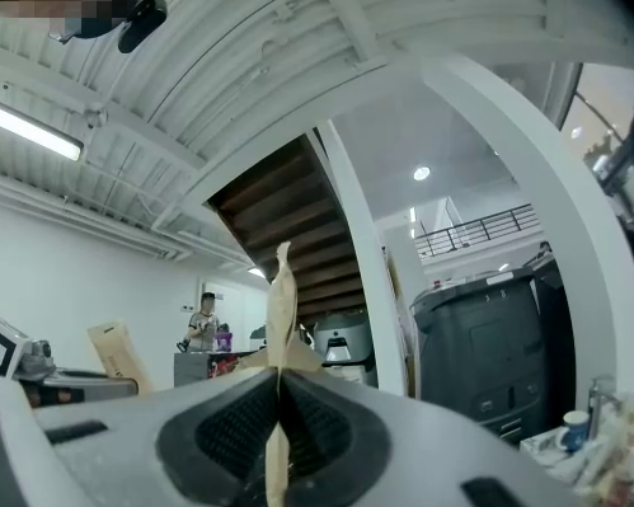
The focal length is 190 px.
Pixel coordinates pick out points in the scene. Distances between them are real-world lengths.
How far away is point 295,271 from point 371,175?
377.8 centimetres

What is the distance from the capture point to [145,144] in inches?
42.70

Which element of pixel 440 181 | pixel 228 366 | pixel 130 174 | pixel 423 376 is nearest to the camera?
pixel 423 376

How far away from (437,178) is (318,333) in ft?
18.944

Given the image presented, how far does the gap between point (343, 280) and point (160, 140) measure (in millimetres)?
2438

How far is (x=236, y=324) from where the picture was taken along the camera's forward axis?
309.3 cm

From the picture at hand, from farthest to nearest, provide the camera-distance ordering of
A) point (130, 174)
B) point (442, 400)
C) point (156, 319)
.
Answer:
1. point (156, 319)
2. point (130, 174)
3. point (442, 400)

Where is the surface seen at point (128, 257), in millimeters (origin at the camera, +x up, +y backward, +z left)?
(22, -1864, 2512)

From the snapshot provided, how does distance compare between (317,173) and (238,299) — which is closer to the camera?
(317,173)

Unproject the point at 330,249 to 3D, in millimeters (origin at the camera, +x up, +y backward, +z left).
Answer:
(45, -2206, -159)

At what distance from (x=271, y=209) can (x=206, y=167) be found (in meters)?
0.743

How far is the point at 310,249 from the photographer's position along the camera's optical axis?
2244mm

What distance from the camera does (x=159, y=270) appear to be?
222.4 centimetres

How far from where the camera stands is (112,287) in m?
1.562

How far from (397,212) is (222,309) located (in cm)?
560.8

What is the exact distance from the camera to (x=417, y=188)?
5.547 metres

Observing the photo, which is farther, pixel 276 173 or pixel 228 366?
pixel 276 173

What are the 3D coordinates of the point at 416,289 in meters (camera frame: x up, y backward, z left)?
(-0.313, -1.727, -0.935)

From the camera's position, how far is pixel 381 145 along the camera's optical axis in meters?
4.055

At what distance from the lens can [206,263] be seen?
296.6 centimetres

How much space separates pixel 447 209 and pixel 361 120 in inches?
173.04

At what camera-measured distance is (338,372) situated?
1.096 m

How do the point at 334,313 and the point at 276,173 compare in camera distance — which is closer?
the point at 276,173
